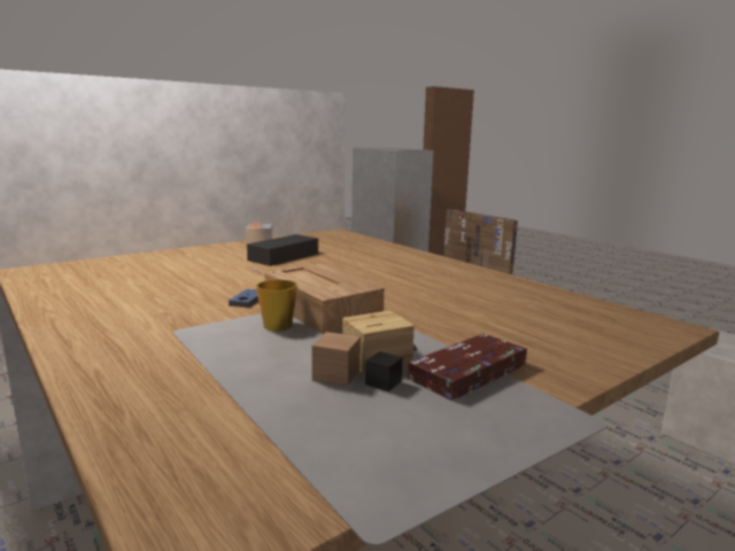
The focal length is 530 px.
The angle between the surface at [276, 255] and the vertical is 0°.
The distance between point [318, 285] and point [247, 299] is 16.6 centimetres.
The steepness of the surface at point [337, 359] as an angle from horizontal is 90°.
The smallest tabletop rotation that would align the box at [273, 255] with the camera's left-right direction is 53°.
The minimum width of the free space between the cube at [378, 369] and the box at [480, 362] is 1.1 centimetres.
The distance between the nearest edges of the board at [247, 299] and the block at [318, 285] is 1.6 centimetres.
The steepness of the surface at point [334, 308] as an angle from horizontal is 90°.
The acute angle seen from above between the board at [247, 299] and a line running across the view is 77°.
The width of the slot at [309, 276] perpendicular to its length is 5.4 centimetres.
